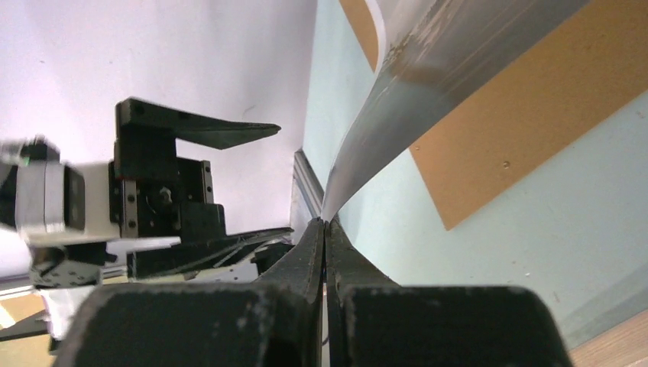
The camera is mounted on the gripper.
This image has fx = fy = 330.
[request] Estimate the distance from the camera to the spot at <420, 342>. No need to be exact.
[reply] about 0.03 m
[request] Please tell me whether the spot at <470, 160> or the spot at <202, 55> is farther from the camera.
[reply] the spot at <202, 55>
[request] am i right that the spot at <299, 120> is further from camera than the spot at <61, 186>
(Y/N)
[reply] Y
